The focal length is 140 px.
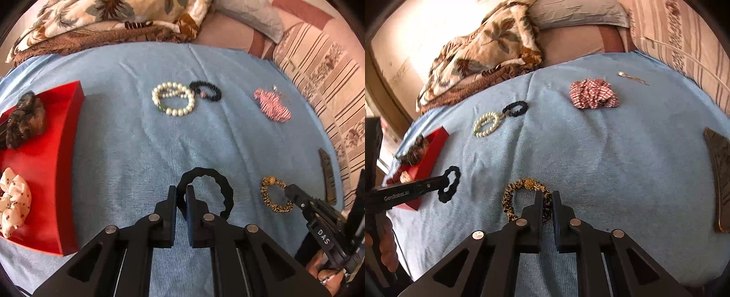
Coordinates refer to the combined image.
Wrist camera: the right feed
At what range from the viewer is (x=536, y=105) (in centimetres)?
26.8

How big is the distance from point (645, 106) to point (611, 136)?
10.0 centimetres

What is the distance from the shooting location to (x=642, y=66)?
0.27m

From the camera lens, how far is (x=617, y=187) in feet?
0.41

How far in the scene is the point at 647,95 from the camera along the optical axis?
0.19 metres

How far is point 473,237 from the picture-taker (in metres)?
0.06

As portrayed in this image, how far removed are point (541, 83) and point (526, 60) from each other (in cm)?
20.6

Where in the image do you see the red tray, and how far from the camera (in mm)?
(433, 146), 270 mm

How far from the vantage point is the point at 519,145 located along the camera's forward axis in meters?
0.21

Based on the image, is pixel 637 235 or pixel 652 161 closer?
pixel 637 235

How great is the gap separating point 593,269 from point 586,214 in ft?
0.27

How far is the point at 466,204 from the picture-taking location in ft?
0.55

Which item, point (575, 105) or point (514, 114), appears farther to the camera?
point (514, 114)

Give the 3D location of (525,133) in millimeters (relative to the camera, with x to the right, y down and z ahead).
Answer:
(-32, -39, 223)

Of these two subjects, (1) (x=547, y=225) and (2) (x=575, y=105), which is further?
(2) (x=575, y=105)

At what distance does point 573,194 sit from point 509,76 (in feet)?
1.68

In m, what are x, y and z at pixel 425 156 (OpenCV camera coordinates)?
(-0.279, -0.004, 0.238)

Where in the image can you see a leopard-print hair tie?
[511,196]

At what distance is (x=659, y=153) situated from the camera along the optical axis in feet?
0.42
